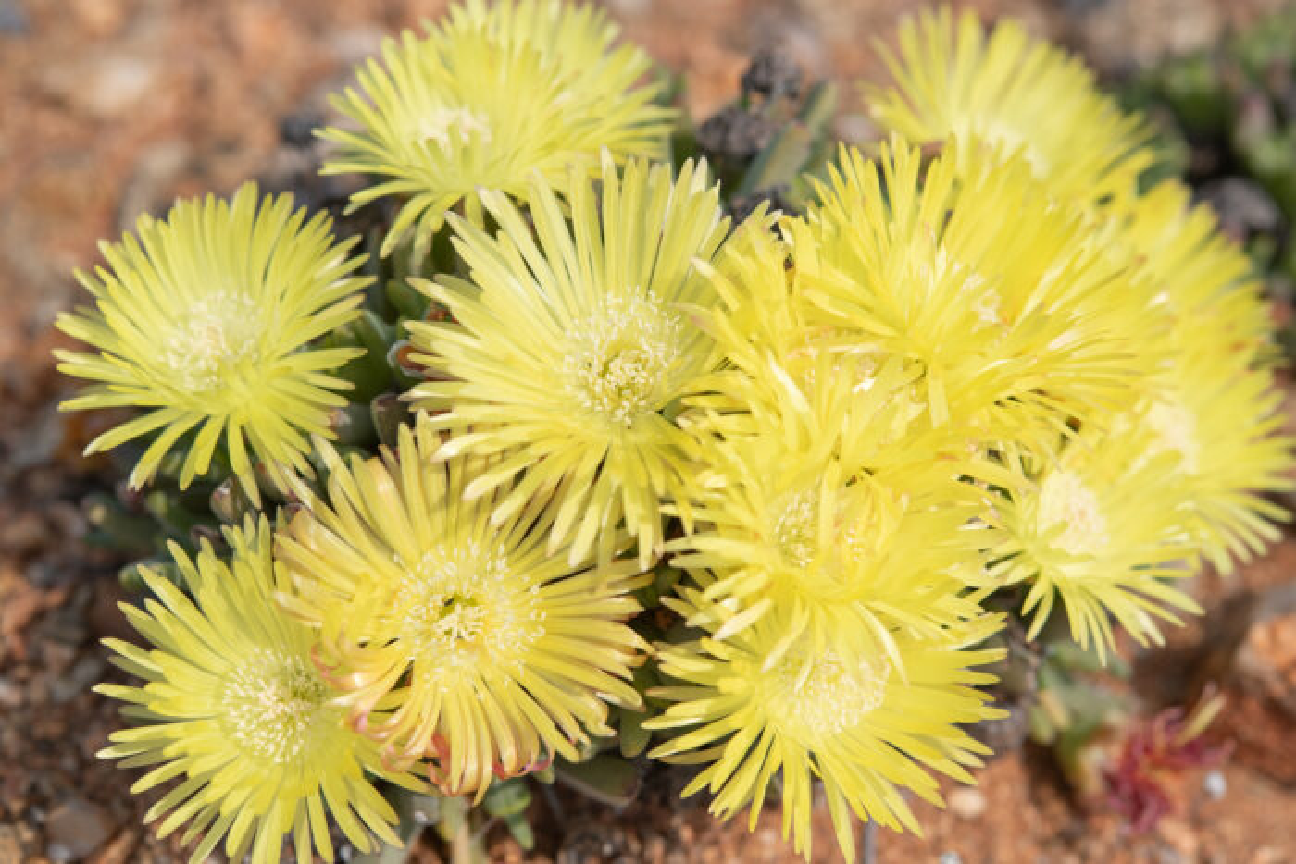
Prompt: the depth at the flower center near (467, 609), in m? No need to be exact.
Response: 0.20

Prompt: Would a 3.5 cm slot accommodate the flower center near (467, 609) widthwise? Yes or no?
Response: yes

